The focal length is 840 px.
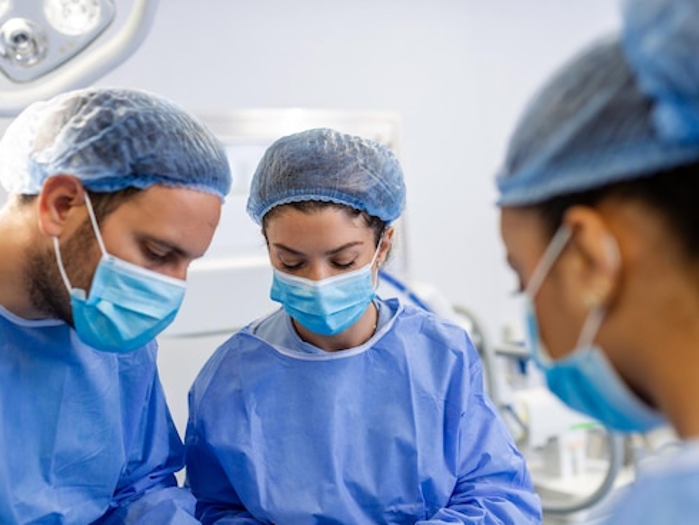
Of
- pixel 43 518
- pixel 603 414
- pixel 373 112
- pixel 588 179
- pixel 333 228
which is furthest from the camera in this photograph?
pixel 373 112

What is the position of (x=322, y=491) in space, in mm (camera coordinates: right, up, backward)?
(-48, -401, -1477)

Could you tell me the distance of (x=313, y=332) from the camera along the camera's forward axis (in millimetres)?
1603

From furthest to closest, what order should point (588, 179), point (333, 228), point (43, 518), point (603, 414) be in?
point (333, 228), point (43, 518), point (603, 414), point (588, 179)

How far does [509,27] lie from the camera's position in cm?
332

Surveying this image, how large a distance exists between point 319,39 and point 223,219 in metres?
0.75

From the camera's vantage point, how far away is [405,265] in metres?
2.93

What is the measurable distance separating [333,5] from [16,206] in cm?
175

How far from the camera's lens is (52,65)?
1356 millimetres

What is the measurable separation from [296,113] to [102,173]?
1378 millimetres

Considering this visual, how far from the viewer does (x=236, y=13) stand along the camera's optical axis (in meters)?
2.58

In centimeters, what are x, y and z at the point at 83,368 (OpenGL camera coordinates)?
(-44, -17, -138)

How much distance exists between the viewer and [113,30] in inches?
90.8

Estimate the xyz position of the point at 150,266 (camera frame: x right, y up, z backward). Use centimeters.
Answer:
(-30, -1, -129)

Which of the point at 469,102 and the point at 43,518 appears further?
the point at 469,102

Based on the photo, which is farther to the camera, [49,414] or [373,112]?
[373,112]

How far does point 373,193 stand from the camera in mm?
1578

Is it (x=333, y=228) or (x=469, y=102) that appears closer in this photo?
(x=333, y=228)

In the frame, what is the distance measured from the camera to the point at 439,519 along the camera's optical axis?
1.45m

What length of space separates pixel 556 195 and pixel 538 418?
194 cm

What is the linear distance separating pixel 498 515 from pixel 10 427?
2.72 ft

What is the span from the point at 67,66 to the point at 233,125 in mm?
965

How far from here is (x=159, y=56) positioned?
7.90ft
